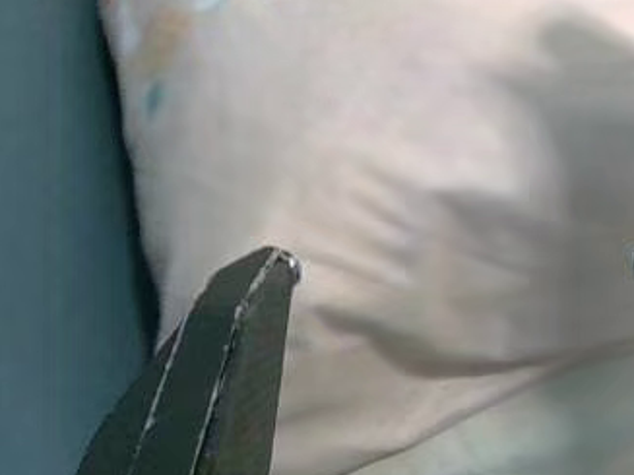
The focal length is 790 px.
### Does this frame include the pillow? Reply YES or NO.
YES

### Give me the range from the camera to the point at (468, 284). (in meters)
Approx. 0.375 metres

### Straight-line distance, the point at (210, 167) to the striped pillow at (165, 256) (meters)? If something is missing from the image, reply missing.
missing

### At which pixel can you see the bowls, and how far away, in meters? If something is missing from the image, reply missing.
missing

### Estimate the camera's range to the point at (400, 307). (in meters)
Approx. 0.379 metres

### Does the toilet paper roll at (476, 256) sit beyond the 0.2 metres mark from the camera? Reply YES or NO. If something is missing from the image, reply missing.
missing

